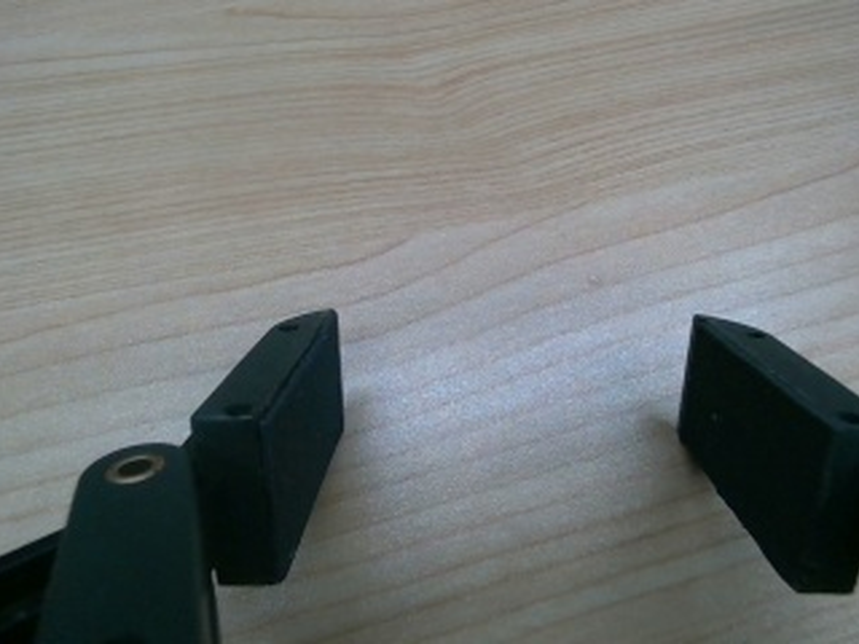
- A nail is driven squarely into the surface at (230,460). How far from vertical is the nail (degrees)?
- 43°
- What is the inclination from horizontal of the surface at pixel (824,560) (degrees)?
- 50°
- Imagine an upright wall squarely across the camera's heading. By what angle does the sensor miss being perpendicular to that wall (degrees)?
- 29°
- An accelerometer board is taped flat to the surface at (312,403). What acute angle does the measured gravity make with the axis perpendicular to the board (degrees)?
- 84°
